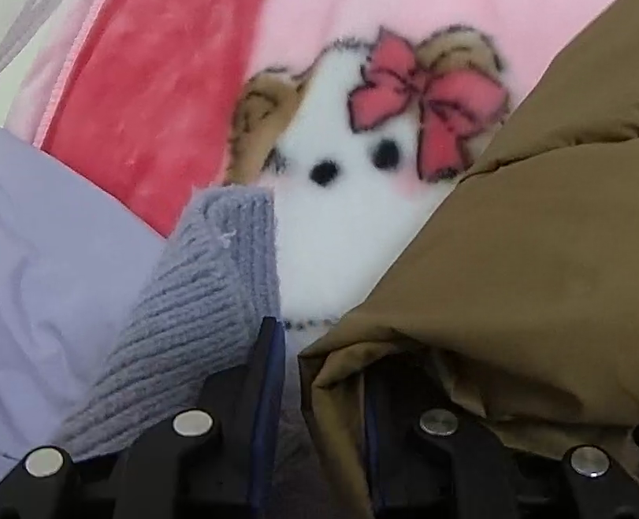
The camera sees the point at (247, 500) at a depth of 6.7 centimetres.
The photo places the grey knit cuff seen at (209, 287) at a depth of 10.8 centimetres.
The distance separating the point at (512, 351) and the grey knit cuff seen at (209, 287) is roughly 6.6 centimetres.
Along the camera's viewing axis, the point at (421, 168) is 16.4 centimetres out.
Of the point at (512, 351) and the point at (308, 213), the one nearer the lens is the point at (512, 351).
